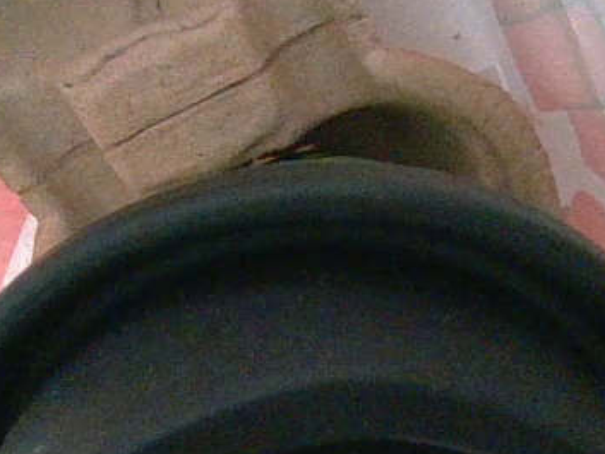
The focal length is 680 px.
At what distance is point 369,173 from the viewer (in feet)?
0.22

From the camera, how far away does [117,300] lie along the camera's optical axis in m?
0.07

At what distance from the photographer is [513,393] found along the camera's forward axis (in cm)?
5.6

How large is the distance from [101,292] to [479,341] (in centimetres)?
3.9

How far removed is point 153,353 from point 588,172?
0.14 m

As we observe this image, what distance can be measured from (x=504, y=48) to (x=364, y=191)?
0.11 m

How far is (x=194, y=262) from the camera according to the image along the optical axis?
0.230 feet

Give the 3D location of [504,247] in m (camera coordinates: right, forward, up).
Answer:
(0.020, 0.067, -0.002)

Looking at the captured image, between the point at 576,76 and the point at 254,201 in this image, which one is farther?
the point at 576,76

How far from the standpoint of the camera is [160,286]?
0.07 metres

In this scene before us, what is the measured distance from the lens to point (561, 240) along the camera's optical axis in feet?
0.22

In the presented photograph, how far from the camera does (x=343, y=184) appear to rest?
67mm

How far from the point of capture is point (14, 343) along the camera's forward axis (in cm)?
7.3

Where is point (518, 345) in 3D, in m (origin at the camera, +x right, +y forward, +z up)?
(0.021, 0.063, -0.011)

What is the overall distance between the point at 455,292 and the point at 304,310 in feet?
0.05
